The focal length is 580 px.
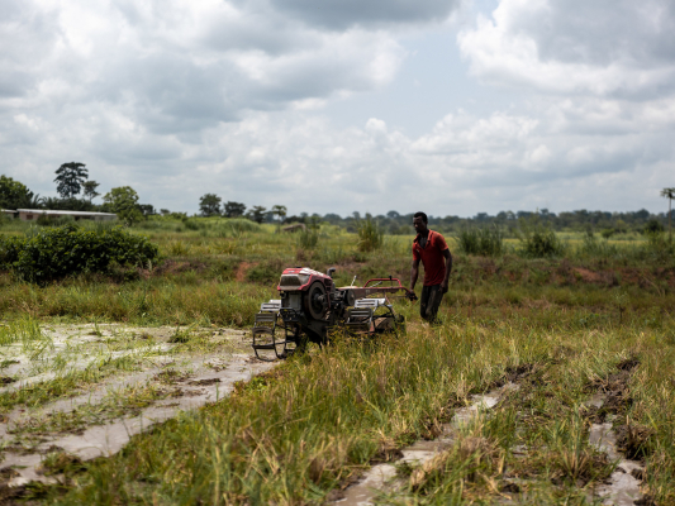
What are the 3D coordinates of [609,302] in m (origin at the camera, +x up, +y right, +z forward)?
(-1.11, 6.01, 13.03)

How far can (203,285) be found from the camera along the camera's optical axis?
13208 millimetres

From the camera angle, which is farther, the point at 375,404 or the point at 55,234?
the point at 55,234

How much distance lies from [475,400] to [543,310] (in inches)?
273

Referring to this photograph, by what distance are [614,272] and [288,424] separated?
1429cm

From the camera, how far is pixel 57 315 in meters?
10.0

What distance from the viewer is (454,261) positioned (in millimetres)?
16667

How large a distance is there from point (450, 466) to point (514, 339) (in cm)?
382

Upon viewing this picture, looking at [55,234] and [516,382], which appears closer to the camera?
[516,382]

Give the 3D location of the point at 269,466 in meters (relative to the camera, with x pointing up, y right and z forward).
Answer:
(-1.27, -0.41, 3.47)

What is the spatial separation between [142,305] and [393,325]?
5.18m

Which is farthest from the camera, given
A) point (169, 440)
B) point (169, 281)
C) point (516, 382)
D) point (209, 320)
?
point (169, 281)

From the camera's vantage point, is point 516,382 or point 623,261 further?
point 623,261

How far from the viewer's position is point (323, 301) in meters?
6.73

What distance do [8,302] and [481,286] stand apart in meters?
10.8

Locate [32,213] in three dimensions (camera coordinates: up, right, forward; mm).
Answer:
(3723, -28527, 53736)

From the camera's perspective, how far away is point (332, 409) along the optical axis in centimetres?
453

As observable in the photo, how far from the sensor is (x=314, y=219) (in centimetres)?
2139

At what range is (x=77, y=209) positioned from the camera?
225 feet

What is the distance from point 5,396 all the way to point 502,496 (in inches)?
162

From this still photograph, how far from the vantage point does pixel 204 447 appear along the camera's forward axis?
11.5 ft

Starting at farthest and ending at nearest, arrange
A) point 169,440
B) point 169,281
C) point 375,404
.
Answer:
point 169,281
point 375,404
point 169,440

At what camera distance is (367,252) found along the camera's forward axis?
18.7 metres
